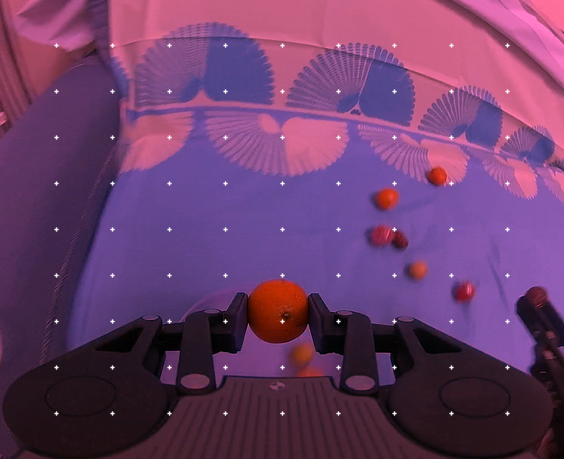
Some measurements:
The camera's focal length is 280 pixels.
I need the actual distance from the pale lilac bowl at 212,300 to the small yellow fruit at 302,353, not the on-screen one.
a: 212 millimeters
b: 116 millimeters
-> b: 116 millimeters
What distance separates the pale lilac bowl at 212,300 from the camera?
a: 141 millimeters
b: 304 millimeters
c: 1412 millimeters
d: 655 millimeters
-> b: 304 millimeters
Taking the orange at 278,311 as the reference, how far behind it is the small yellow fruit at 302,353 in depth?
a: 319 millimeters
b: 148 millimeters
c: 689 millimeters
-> b: 148 millimeters
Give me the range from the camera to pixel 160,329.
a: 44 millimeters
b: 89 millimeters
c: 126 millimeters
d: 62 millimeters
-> b: 89 millimeters
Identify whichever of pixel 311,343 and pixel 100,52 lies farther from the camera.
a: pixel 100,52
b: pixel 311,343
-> a: pixel 100,52
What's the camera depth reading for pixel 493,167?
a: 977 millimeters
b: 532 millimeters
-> b: 532 millimeters
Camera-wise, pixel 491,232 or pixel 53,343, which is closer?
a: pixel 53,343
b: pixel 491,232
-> a: pixel 53,343
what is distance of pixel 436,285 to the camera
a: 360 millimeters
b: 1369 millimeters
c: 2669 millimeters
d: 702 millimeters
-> a: 360 millimeters
